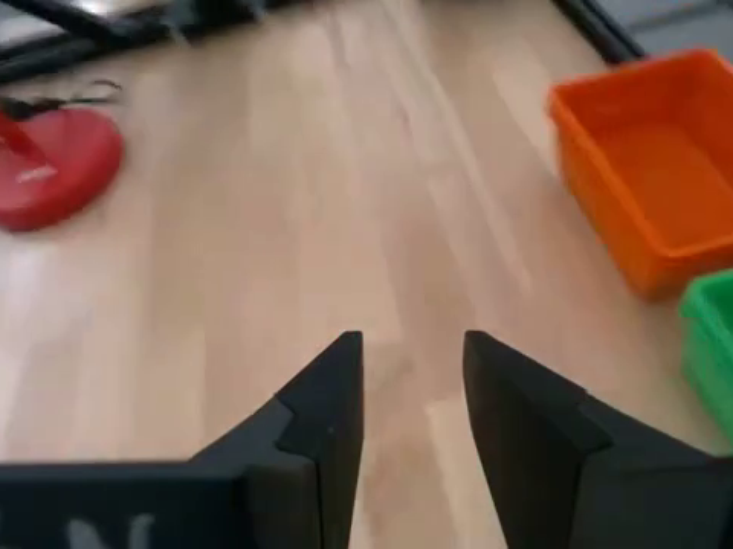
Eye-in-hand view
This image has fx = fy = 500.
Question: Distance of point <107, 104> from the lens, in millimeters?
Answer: It's roughly 545 mm from the lens.

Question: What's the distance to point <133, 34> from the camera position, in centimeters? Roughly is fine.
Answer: Depth: 60 cm.

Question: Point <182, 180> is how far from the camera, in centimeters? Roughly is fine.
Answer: It's 45 cm away.

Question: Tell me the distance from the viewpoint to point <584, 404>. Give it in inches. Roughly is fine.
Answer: 3 in, roughly.

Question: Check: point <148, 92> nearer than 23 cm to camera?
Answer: no

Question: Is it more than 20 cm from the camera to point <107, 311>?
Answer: yes

